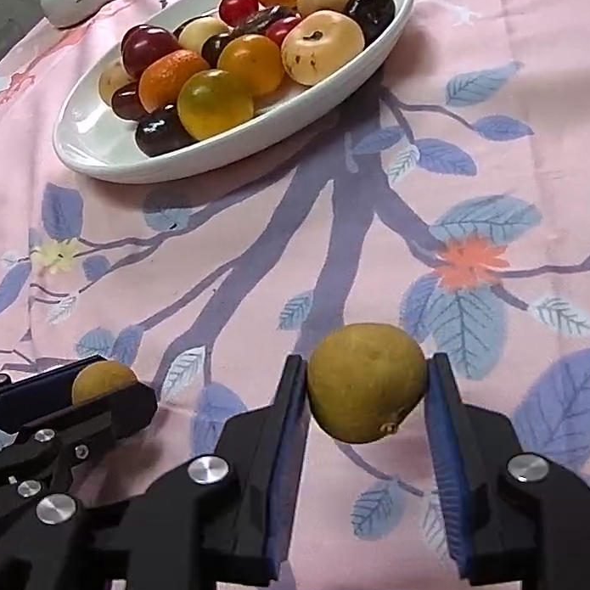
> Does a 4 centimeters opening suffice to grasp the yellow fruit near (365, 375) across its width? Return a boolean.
true
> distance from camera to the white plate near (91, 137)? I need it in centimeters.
31.6 centimeters
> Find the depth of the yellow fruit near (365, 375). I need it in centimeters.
10.6 centimeters
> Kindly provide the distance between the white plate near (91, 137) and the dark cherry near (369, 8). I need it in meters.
0.204 meters
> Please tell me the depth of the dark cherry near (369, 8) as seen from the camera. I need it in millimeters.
282 millimeters
